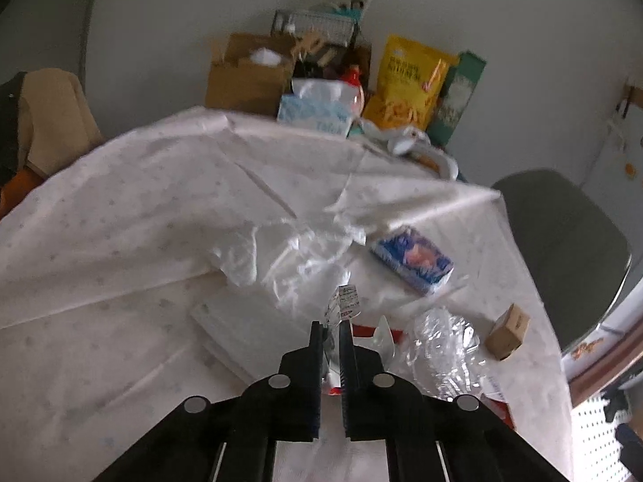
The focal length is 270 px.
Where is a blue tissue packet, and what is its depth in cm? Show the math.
Position in the image: (412, 258)
Edges: (388, 237), (443, 282)
Size in the image = √((443 - 388)² + (282 - 237)²) = 71 px
Real size ≈ 6.8 cm
Depth = focal length · real size / size in the image = 270 · 6.8 / 71 = 25.9 cm
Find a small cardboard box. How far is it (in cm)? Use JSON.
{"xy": [507, 331], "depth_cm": 19.1}
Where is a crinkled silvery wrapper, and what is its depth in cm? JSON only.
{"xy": [345, 307], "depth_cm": 13.5}
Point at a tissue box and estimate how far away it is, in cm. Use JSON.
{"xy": [315, 109], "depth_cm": 44.7}
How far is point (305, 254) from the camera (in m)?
0.184
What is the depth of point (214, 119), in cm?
37.6
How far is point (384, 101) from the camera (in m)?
0.647
